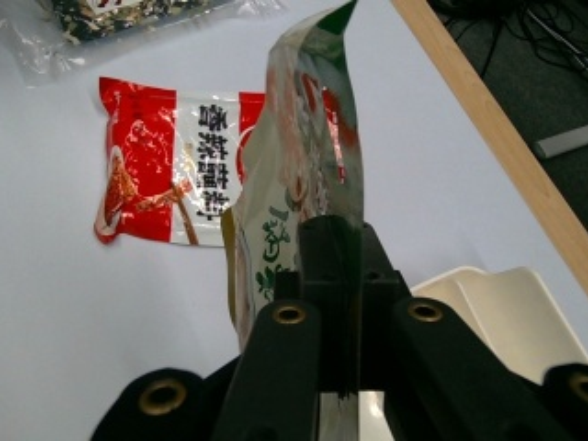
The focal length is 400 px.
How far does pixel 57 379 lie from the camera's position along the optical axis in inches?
10.86

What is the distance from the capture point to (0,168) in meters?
0.320

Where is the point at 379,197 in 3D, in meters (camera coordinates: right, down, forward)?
(0.083, -0.022, 0.385)

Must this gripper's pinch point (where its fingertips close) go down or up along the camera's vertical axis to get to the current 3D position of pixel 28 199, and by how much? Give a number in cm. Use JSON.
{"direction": "up", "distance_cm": 2.3}

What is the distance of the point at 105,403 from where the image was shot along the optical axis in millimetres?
277

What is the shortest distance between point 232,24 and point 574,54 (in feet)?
5.837

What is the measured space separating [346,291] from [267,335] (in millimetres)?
20

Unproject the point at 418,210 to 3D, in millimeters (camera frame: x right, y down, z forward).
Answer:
(121, -10, 390)

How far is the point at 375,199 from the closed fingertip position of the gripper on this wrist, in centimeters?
28.2

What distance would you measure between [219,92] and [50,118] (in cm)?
14.8

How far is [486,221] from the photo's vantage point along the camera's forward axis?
40.2 centimetres

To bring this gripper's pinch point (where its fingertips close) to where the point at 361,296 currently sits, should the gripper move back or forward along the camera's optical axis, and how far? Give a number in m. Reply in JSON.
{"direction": "back", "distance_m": 0.038}

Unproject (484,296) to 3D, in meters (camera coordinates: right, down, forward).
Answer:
(0.148, 0.060, 0.309)

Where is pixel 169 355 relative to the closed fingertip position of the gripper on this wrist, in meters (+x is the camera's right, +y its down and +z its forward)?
(-0.102, 0.094, 0.184)

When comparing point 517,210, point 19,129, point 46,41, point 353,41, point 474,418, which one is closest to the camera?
point 474,418

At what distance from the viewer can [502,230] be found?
1.318 feet

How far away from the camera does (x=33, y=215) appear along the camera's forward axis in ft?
1.024

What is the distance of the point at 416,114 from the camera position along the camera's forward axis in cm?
43.4

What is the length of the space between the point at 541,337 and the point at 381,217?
6.28 inches

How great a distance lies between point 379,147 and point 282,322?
36.2cm

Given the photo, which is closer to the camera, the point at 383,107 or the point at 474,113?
the point at 383,107

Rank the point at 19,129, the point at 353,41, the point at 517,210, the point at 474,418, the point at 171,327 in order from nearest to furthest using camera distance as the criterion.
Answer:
the point at 474,418, the point at 171,327, the point at 19,129, the point at 517,210, the point at 353,41

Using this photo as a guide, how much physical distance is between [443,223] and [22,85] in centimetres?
40.5

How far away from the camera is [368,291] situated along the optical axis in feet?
0.253

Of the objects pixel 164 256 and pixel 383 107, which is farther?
pixel 383 107

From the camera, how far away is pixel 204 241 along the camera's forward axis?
1.080 feet

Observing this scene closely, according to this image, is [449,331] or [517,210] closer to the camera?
[449,331]
